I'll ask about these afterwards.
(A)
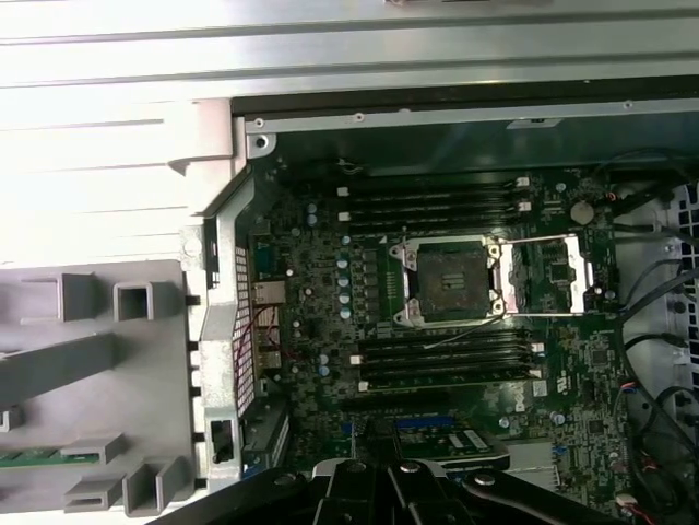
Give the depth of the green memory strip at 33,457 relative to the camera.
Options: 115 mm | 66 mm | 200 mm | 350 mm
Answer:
350 mm
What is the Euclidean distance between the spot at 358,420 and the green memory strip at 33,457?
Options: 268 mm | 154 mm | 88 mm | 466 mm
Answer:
268 mm
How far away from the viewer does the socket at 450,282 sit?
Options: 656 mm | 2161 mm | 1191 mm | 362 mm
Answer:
362 mm
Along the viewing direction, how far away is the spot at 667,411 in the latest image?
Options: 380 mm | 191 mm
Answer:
380 mm
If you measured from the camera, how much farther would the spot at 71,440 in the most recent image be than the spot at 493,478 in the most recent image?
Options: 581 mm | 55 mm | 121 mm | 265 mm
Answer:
265 mm
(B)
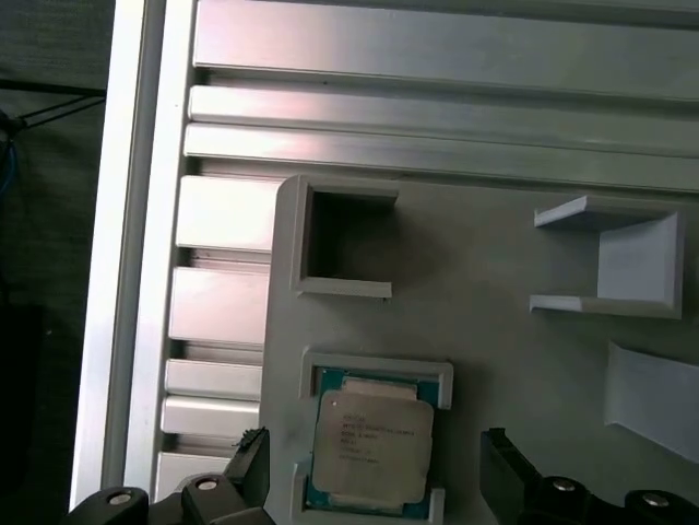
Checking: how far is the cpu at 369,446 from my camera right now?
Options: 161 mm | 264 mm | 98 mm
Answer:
161 mm
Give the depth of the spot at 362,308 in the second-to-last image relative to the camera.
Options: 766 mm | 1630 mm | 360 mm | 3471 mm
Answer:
360 mm
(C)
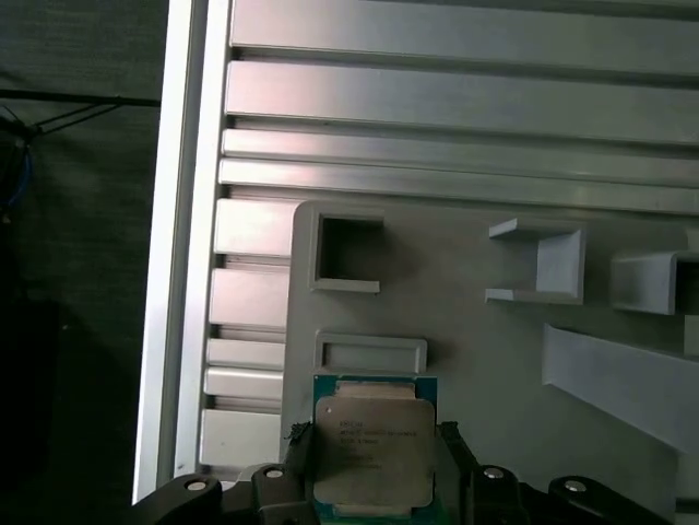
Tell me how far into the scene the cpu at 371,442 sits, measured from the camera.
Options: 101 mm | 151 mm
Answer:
151 mm
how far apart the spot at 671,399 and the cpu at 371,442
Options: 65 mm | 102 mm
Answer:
102 mm
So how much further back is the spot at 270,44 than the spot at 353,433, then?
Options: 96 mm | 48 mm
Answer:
96 mm
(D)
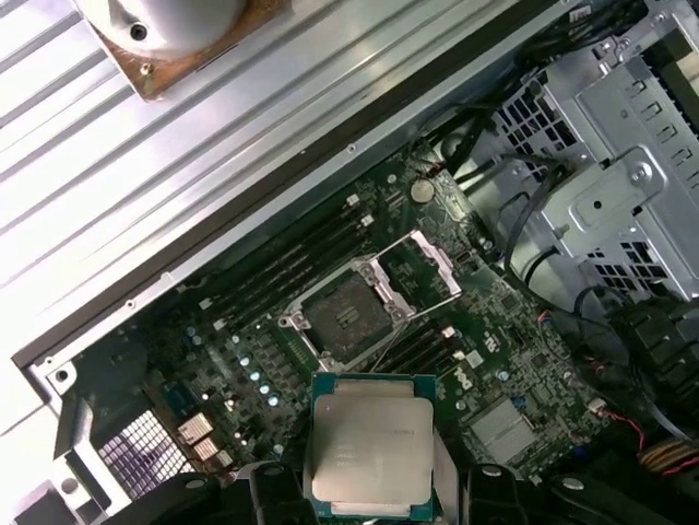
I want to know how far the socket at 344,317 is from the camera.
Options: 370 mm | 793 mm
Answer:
370 mm
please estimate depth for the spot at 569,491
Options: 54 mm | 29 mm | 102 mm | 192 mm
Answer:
102 mm
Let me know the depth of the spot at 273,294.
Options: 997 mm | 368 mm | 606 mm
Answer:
368 mm
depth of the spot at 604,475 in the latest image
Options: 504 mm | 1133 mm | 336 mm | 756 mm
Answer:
336 mm
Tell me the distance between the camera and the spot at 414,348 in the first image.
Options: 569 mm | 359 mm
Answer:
359 mm
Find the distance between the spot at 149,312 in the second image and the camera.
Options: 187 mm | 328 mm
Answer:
187 mm
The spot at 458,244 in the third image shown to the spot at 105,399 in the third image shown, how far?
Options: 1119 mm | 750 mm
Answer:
1119 mm
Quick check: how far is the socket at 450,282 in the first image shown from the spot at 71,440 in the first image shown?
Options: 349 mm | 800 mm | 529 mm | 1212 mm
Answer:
349 mm
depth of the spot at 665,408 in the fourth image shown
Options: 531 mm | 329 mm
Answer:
329 mm
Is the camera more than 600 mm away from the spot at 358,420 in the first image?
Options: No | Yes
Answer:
No
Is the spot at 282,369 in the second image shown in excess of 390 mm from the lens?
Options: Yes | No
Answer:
No
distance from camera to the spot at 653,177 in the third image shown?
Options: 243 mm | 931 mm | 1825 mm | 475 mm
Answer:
243 mm
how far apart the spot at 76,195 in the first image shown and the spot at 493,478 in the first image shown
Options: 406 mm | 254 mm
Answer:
406 mm
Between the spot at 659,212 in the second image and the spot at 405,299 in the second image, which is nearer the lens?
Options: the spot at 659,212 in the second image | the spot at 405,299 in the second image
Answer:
the spot at 659,212 in the second image
